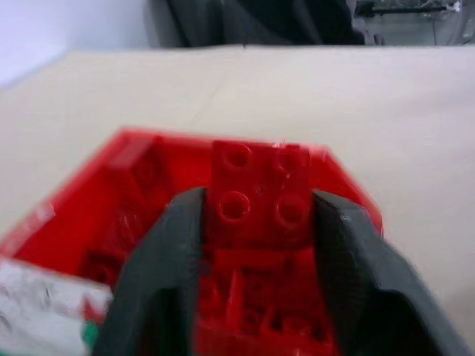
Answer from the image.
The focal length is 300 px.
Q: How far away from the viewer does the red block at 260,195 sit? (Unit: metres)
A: ~0.095 metres
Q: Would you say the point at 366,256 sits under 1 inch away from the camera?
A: no
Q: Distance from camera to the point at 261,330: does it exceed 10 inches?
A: no
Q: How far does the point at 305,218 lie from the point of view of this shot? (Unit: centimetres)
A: ~9.2 centimetres
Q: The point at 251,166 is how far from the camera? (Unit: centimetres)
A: ~9.8 centimetres
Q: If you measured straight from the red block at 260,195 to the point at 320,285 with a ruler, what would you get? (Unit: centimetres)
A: ~3.2 centimetres
